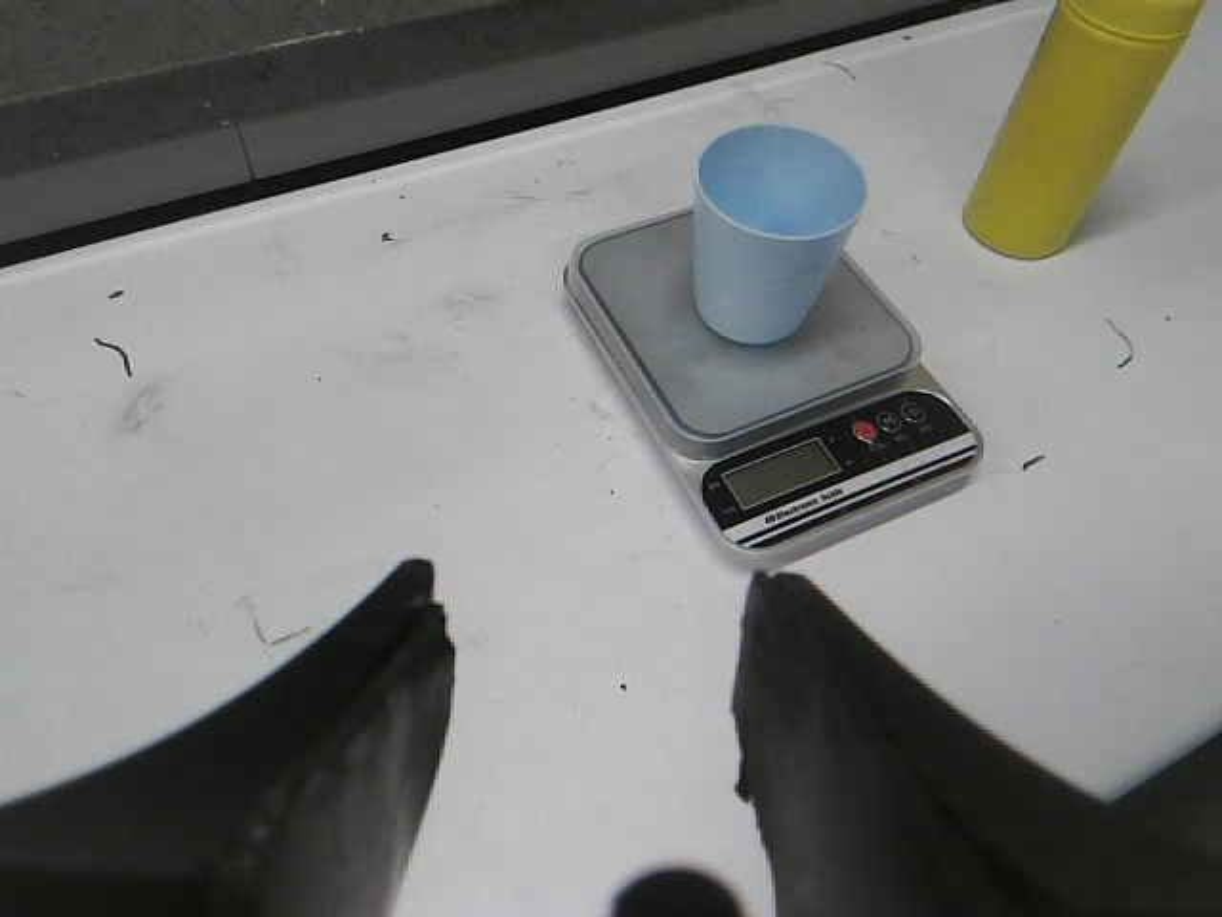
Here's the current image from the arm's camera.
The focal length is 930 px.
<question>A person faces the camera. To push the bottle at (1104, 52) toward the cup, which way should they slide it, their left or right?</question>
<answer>right</answer>
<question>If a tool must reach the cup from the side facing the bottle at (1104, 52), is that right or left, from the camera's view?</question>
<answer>right</answer>
